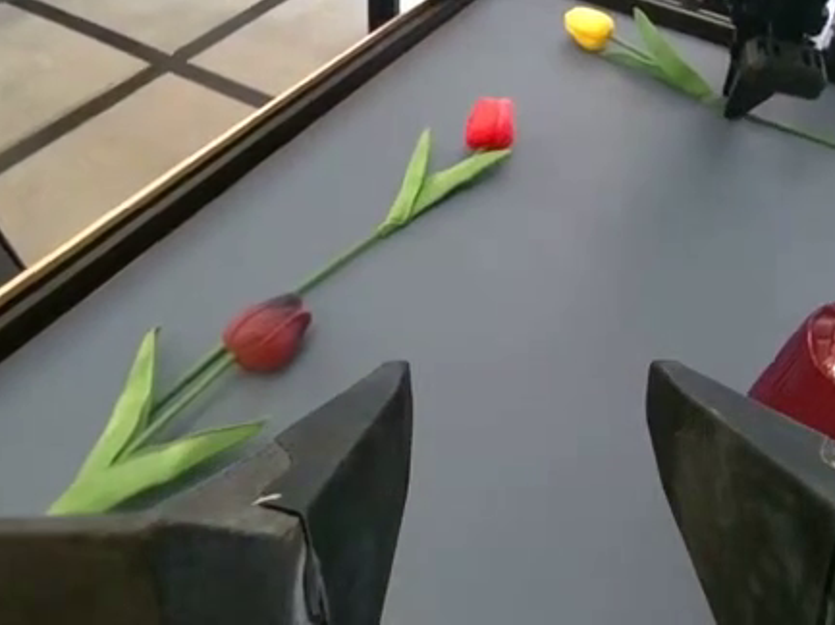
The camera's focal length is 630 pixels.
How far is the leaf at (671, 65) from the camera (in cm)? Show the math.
Actual size: about 8.7 cm
Edges: (638, 29), (702, 99)
Size in pixels = sqrt((702 - 638)^2 + (99 - 29)^2) = 95 px
Depth = focal length * actual size / size in pixels = 630 * 8.7 / 95 = 57.7 cm
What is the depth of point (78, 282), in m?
0.362
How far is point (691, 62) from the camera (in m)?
0.595
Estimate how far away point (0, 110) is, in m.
1.718
